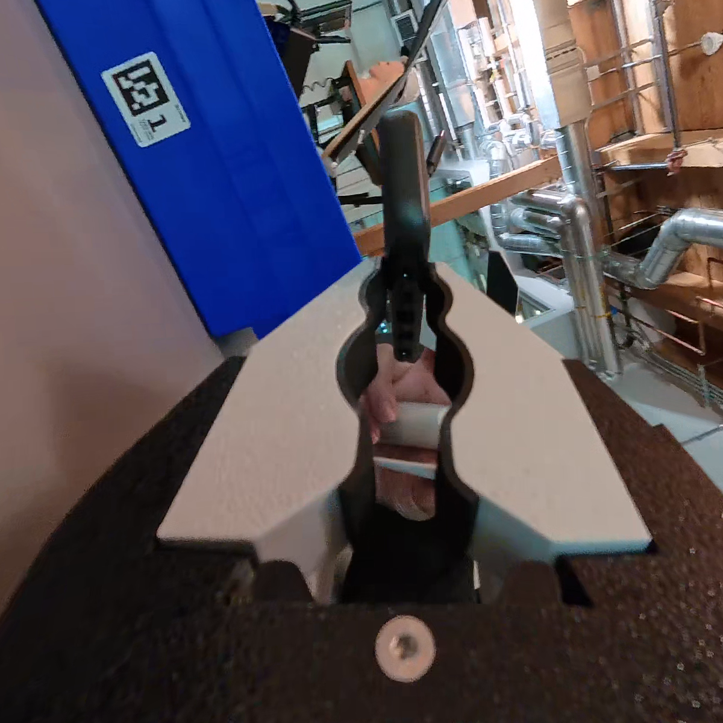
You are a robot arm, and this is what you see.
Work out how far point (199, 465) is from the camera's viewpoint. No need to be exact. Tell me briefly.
Point (199, 465) sits 8 cm from the camera.
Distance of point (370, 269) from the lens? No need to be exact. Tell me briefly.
The z-distance from the camera to point (370, 269) is 12 cm.
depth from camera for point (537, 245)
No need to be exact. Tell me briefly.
Looking through the camera, point (537, 245) is about 471 cm away.
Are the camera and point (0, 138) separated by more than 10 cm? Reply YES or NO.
YES
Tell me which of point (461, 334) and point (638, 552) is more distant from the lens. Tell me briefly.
Of point (461, 334) and point (638, 552), the one with the larger depth is point (461, 334).
